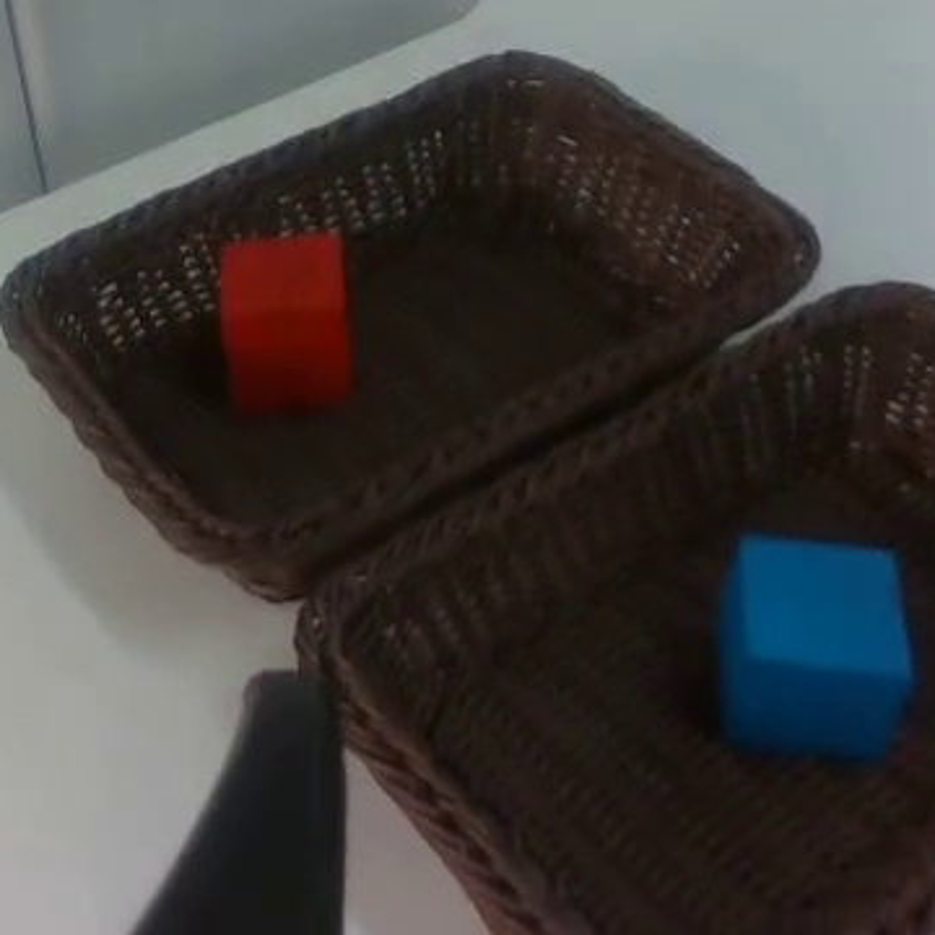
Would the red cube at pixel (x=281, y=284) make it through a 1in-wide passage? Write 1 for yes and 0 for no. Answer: 0
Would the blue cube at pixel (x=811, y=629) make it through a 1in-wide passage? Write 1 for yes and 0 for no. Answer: 0
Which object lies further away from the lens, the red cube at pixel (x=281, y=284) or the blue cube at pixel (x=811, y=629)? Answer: the red cube
